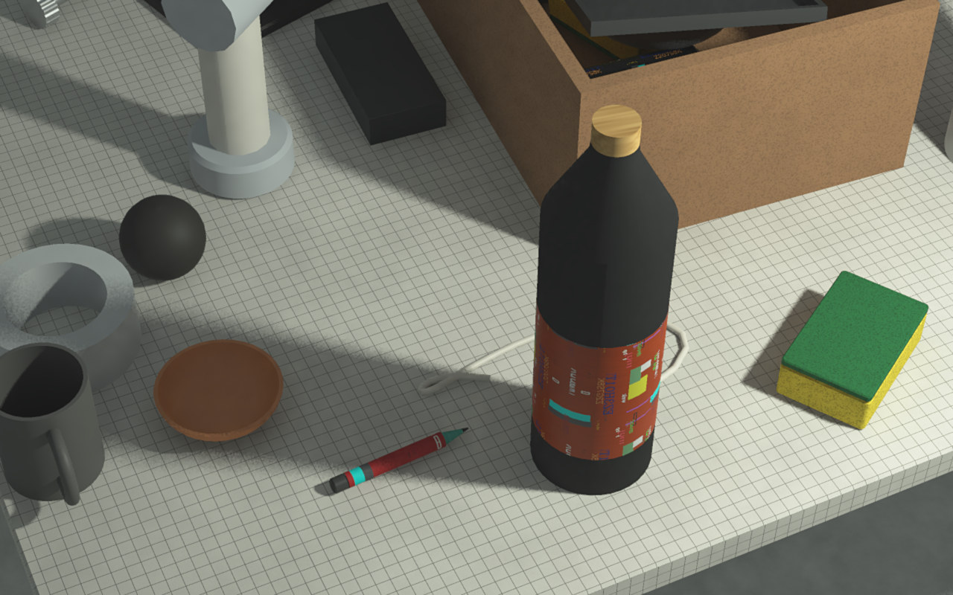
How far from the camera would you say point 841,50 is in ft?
4.80

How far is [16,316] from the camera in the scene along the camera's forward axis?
4.743 ft

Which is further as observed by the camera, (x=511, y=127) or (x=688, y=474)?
(x=511, y=127)

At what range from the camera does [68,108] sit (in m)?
1.64

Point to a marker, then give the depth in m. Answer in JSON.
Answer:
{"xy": [393, 460], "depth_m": 1.360}

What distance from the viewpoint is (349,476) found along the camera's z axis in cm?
134.8

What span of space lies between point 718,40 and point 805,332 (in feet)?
1.27

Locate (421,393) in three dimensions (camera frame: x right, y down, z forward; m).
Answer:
(-0.041, 0.071, 1.412)

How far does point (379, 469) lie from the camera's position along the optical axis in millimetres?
1356

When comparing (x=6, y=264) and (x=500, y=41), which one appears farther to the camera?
(x=500, y=41)

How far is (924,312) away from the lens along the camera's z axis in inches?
56.13

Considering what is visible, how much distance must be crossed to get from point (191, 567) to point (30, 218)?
0.38 meters

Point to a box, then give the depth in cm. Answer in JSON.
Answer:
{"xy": [380, 74], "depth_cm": 162.4}

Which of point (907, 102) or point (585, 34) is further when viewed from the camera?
point (585, 34)

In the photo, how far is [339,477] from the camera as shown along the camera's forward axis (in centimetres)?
134.7

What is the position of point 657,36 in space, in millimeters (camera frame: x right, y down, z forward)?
(146, -211, 1543)

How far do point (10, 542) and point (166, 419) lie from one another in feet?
2.65

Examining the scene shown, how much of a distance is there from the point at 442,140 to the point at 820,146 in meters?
0.31

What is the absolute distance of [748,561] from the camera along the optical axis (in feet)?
6.85
